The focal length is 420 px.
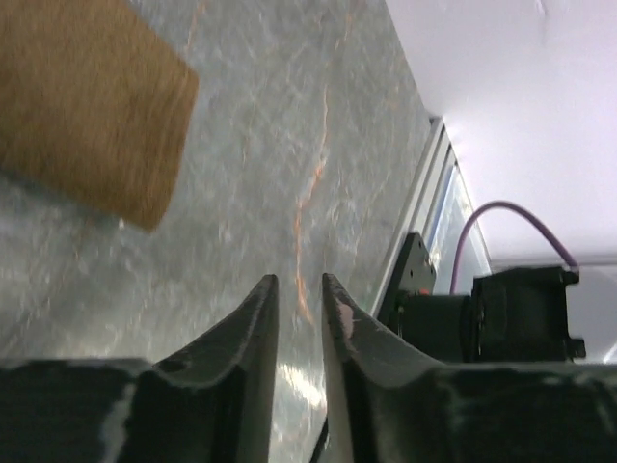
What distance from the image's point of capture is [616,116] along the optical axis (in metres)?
0.478

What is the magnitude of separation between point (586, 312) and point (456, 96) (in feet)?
1.115

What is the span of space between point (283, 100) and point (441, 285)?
1.022 feet

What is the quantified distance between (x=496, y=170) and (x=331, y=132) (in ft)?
1.156

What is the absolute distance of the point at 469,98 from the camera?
523 millimetres

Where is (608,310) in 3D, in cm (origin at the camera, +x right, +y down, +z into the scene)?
(19.0, 5.0, 26.3)

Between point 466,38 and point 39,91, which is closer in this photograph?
point 39,91

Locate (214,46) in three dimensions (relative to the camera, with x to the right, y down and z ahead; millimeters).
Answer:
(-53, -104, 233)

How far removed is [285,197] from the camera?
274mm

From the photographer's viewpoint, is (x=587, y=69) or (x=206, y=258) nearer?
(x=206, y=258)

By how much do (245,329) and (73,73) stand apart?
0.114m

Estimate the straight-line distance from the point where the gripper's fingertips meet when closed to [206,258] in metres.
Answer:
0.082

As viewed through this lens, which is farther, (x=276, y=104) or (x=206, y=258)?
(x=276, y=104)

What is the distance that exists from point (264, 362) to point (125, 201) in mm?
104

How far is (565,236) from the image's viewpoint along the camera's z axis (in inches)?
24.64

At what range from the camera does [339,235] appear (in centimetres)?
32.4

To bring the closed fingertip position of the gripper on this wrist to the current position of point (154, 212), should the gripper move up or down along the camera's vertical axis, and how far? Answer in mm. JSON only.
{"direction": "up", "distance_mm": 27}

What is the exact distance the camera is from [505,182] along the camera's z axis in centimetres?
59.1

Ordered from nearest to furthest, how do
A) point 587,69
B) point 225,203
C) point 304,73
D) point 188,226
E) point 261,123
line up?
point 188,226, point 225,203, point 261,123, point 304,73, point 587,69

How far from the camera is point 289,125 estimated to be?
0.285 m

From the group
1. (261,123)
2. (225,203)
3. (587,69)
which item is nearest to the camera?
(225,203)

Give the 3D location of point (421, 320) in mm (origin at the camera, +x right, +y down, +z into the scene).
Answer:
(95, 75, 352)

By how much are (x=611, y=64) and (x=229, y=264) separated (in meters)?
0.468

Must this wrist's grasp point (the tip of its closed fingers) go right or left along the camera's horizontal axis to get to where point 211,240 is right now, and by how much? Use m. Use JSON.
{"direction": "left", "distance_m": 0.048}

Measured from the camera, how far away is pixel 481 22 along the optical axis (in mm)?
459

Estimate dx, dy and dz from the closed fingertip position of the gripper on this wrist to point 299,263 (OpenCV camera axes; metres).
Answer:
(-0.003, 0.002, 0.130)

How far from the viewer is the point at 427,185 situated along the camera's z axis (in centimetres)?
49.6
